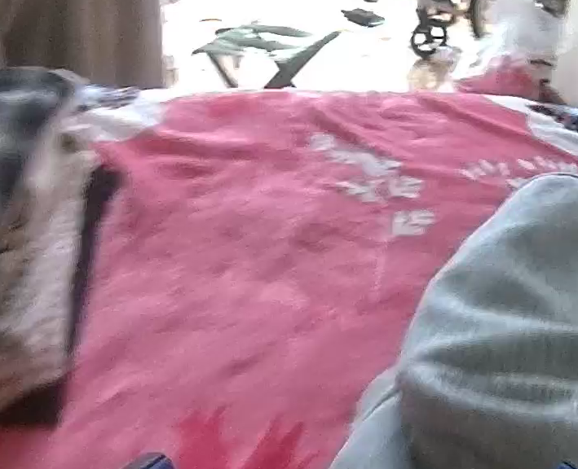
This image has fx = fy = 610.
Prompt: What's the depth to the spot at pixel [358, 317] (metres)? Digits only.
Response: 0.430

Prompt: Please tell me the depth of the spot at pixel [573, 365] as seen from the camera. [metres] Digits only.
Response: 0.252

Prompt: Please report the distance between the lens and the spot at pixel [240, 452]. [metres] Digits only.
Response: 0.341

